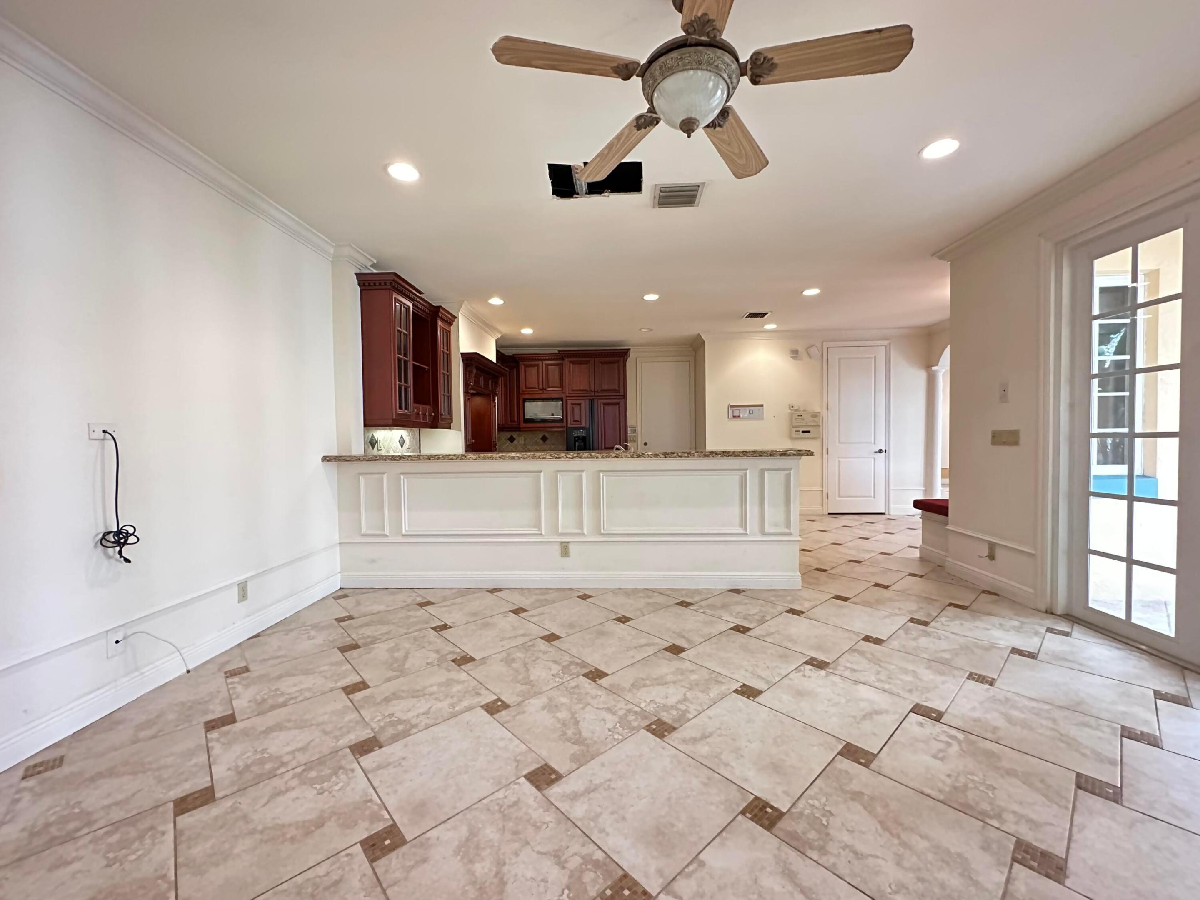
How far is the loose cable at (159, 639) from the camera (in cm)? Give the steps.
Edges: (114, 640), (190, 671)
True size ≈ 39.7 cm
Apparent size = √((190 - 114)² + (671 - 640)²) = 82 px
Focal length ≈ 480 px
Distance from the camera = focal length × true size / apparent size = 480 × 39.7 / 82 = 232.4 cm
